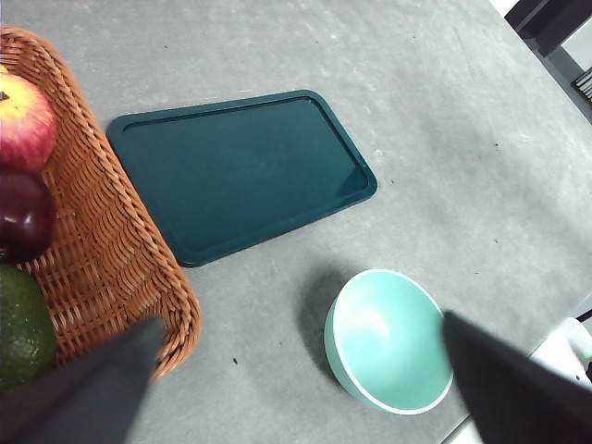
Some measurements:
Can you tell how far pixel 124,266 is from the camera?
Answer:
30.7 cm
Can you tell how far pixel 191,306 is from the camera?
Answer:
28.2 cm
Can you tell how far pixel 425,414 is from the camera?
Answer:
39.2 cm
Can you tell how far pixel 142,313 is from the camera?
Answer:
30.4 cm
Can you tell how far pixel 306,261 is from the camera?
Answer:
41.3 cm
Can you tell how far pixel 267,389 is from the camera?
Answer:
33.9 cm
